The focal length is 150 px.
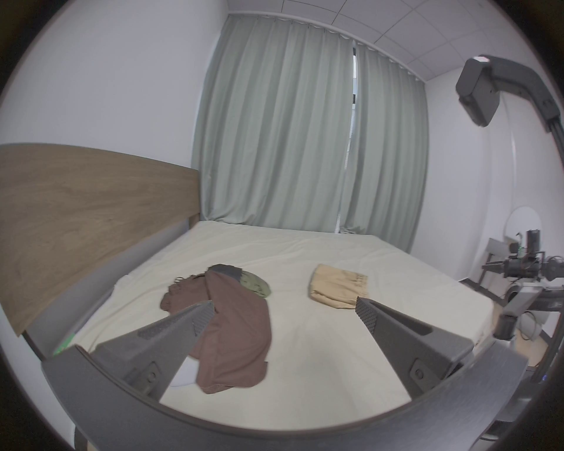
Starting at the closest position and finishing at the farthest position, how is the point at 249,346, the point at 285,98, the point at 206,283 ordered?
the point at 249,346 → the point at 206,283 → the point at 285,98

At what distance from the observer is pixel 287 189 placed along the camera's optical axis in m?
1.479

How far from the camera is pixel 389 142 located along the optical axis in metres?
1.434

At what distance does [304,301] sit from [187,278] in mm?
421

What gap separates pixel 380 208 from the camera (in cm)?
165.9

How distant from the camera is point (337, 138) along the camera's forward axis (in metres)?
1.389

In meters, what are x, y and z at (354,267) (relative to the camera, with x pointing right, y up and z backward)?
(0.429, -0.251, -0.833)

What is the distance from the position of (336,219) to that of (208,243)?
129.9 centimetres

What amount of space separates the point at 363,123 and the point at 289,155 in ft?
3.123

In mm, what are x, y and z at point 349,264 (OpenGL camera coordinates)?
(414, -238, -879)

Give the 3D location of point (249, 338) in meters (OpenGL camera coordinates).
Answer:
(-0.081, -0.281, -0.319)

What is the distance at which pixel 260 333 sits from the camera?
351 mm

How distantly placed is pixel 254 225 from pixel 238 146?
0.773 meters

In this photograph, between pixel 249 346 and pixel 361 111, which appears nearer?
pixel 249 346

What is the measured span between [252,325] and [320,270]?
43.1 centimetres

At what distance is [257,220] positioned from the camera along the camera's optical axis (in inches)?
59.24

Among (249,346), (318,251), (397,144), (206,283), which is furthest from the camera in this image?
(397,144)

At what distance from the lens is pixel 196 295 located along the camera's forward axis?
36.5cm

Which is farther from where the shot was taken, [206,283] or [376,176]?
[376,176]

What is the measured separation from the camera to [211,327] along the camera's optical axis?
11.51 inches

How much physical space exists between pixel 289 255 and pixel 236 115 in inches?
51.25

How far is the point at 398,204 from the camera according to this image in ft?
5.454
